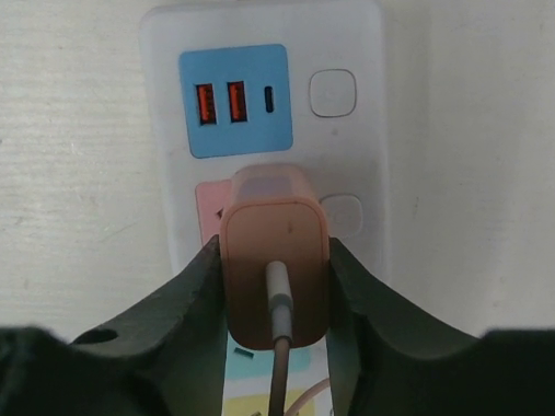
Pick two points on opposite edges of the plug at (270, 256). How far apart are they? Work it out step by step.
Physical size ≈ 2.6 cm
Opposite edges: (222, 261), (329, 251)
Size in the image = √((329 − 222)² + (261 − 251)²) = 107 px
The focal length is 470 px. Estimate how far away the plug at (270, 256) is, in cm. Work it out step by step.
Distance from the camera = focal length × physical size ÷ size in the image = 470 × 2.6 ÷ 107 = 11.4 cm
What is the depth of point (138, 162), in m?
0.18
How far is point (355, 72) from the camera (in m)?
0.15
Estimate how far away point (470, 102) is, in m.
0.18
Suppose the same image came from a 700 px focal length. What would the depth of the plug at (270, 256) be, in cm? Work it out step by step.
Distance from the camera = focal length × physical size ÷ size in the image = 700 × 2.6 ÷ 107 = 17.0 cm
